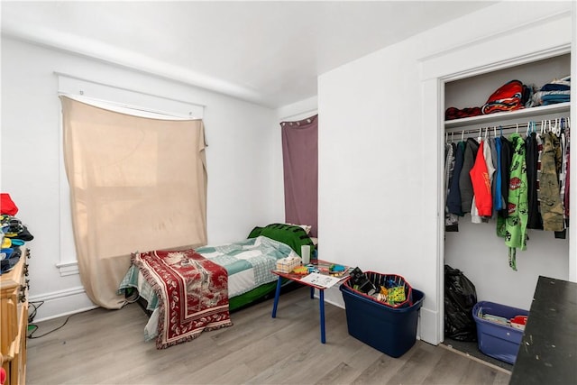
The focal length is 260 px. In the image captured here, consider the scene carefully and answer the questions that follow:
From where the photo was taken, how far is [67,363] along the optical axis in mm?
1871

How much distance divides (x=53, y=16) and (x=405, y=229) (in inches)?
126

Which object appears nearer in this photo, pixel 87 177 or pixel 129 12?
pixel 129 12

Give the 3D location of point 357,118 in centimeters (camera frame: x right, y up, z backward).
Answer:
(68, 72, -259)

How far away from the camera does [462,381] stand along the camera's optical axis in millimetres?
1687

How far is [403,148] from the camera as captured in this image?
2.27 metres

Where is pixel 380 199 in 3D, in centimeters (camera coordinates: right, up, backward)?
(84, -7, -244)

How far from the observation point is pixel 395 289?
6.88 feet

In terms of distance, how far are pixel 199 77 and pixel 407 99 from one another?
7.41ft

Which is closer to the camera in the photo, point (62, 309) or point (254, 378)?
point (254, 378)

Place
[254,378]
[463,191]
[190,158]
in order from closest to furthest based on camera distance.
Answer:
[254,378] → [463,191] → [190,158]

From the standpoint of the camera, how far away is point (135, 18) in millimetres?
1961

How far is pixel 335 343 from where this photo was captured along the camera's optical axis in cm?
212

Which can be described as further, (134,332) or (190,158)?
(190,158)

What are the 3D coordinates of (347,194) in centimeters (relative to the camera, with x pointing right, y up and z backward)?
(60, -2, -269)

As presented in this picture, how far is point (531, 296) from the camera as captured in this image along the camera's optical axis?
2064mm

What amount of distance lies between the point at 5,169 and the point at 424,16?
359 cm

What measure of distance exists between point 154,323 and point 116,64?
253 cm

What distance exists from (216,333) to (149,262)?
0.98 metres

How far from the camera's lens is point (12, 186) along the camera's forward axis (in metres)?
2.27

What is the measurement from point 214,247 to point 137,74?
7.07 ft

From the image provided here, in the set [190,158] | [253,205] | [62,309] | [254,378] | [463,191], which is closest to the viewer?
[254,378]

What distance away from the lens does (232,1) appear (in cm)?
178
